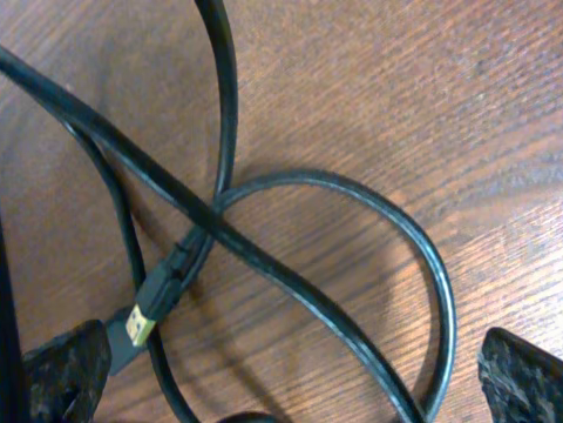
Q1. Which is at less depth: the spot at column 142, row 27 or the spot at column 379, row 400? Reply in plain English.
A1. The spot at column 379, row 400, I think.

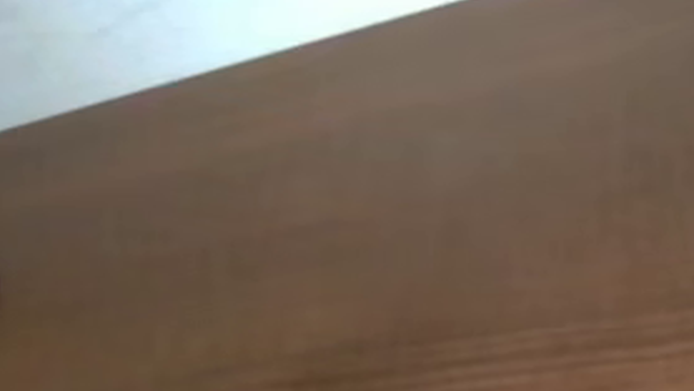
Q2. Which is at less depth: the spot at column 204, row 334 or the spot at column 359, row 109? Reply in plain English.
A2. The spot at column 204, row 334, I think.

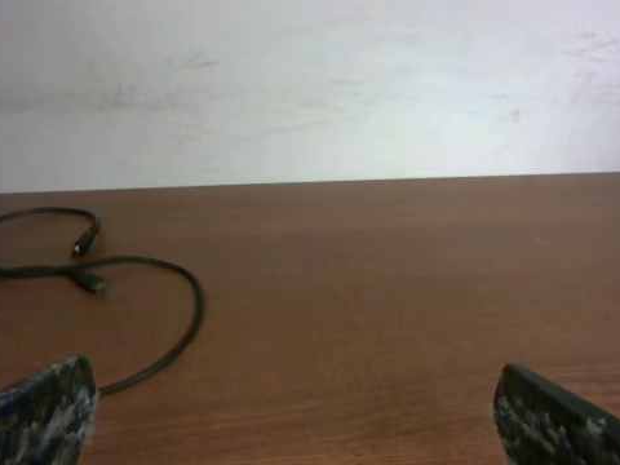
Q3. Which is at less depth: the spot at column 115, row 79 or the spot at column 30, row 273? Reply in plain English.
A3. The spot at column 30, row 273, I think.

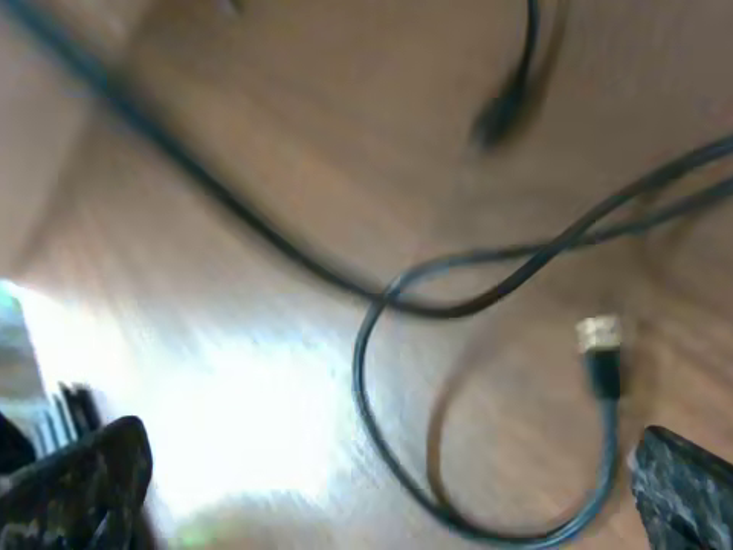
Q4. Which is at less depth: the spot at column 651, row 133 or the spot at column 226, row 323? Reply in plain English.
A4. The spot at column 651, row 133, I think.

